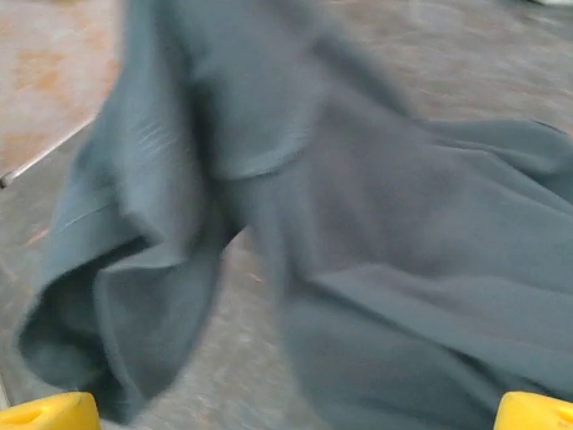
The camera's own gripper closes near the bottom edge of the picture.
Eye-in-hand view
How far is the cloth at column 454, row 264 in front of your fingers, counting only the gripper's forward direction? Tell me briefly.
Roughly 0.147 metres ahead of the tips.
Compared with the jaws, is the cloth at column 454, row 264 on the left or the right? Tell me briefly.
For the cloth at column 454, row 264, it's right.
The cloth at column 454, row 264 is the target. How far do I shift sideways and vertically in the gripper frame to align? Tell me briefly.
Go 0.081 metres right and 0.049 metres down.
